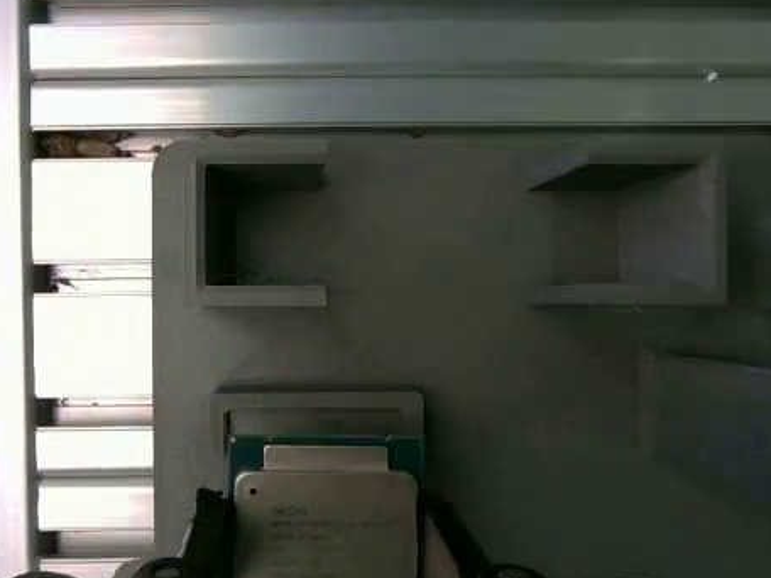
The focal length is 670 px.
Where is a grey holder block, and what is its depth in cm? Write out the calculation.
Location: (638, 218)
Opposite edges: (552, 228), (724, 228)
Apparent span = 724 - 552 = 172 px
Real span ≈ 4.6 cm
Distance from the camera = focal length * real span / apparent span = 670 * 4.6 / 172 = 17.9 cm
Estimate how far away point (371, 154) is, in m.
0.191
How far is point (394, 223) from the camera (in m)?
0.190
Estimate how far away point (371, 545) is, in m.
0.153
